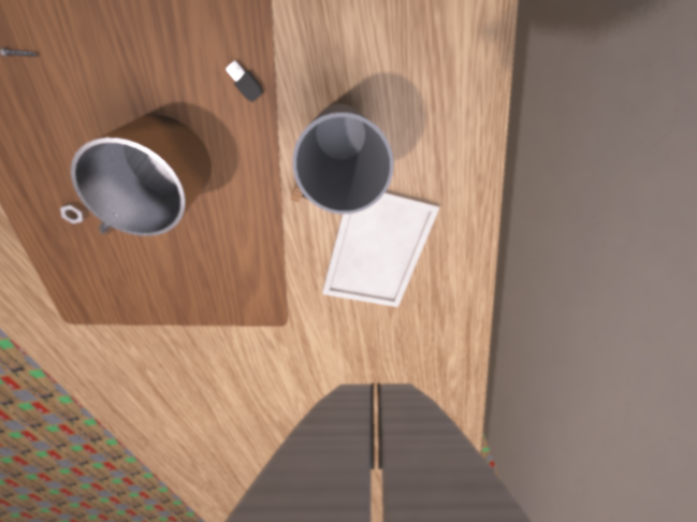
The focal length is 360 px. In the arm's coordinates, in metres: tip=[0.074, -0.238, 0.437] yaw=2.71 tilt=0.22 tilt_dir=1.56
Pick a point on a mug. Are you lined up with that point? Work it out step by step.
Mug: at (139, 178)
Spot straight below the gripper: (342, 119)
Error right in the image ≈ -0.221 m
Error up in the image ≈ -0.055 m
Image right, in the arm's axes = (cos(yaw), sin(yaw)) = (cos(2.71), sin(2.71)) = (-0.908, 0.418)
Image up, in the arm's axes = (-sin(yaw), cos(yaw)) = (-0.418, -0.908)
Move = error right × image right + error up × image up = -0.221 × (-0.908, 0.418) + (-0.055) × (-0.418, -0.908) = (0.224, -0.042) m
Goal = tip + move = (0.074, -0.238) + (0.224, -0.042) = (0.298, -0.280) m
Distance to move = √(0.224² + (-0.042)²) = 0.228 m
Lined up (within 0.02 m)? 0.228 ≥ 0.02, so no
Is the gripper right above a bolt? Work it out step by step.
Bolt: at (16, 53)
Spot straight below the gripper: (342, 119)
Error right in the image ≈ -0.280 m
Error up in the image ≈ 0.058 m
Image right, in the arm's axes = (cos(yaw), sin(yaw)) = (cos(2.71), sin(2.71)) = (-0.908, 0.418)
Image up, in the arm's axes = (-sin(yaw), cos(yaw)) = (-0.418, -0.908)
Move = error right × image right + error up × image up = -0.280 × (-0.908, 0.418) + 0.058 × (-0.418, -0.908) = (0.230, -0.170) m
Goal = tip + move = (0.074, -0.238) + (0.230, -0.170) = (0.304, -0.408) m
Distance to move = √(0.230² + (-0.170)²) = 0.286 m
Lined up (within 0.02 m)? 0.286 ≥ 0.02, so no
